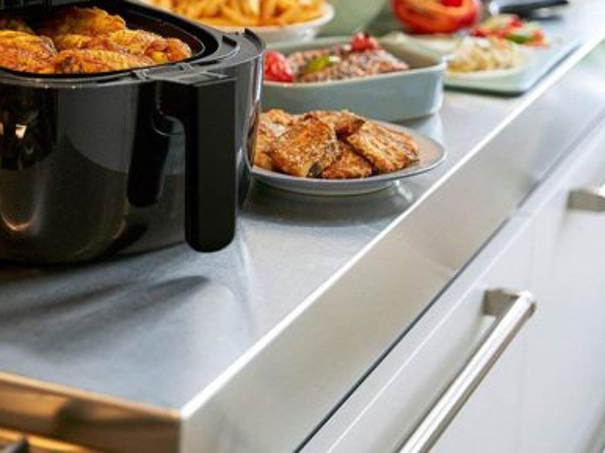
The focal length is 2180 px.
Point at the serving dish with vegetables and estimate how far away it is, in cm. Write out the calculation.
Pixel: (353, 77)
Endpoints: (264, 71), (441, 82)
Size in pixels = sqrt((441 - 264)**2 + (82 - 71)**2) = 177 px
Physical size ~ 17.0 cm
Distance = focal length * physical size / size in pixels = 2180 * 17.0 / 177 = 209.4 cm
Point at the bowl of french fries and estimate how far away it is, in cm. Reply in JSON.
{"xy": [245, 0], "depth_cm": 229.1}
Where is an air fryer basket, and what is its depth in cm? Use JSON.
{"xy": [86, 143], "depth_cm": 163.7}
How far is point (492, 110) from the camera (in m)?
2.14
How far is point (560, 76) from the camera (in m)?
2.29
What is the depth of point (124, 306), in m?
1.63
